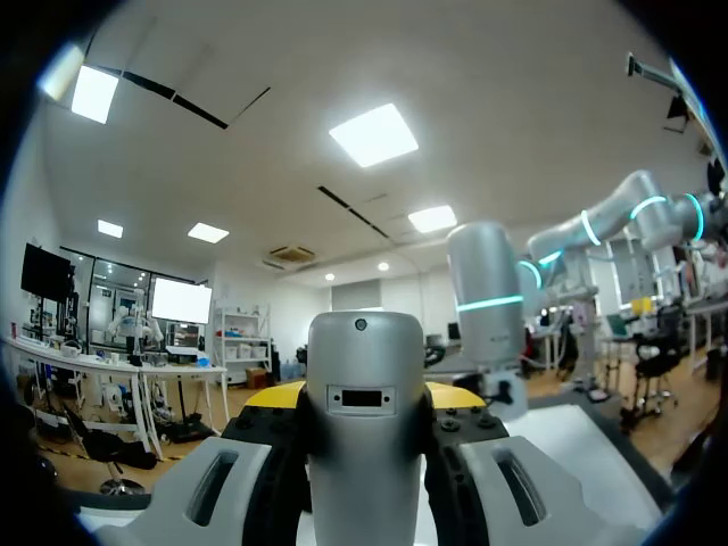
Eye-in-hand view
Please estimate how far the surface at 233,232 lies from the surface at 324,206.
approx 1612 mm
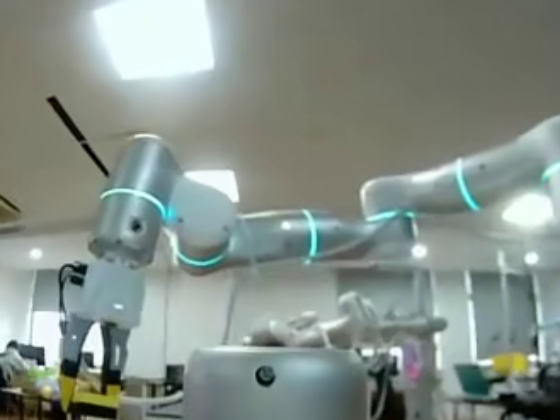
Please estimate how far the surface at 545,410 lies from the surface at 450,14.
approx 2331 mm
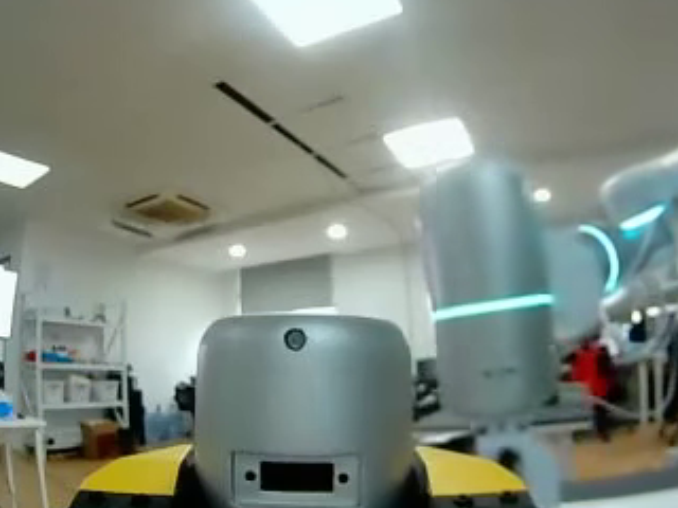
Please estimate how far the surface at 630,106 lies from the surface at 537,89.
approx 914 mm
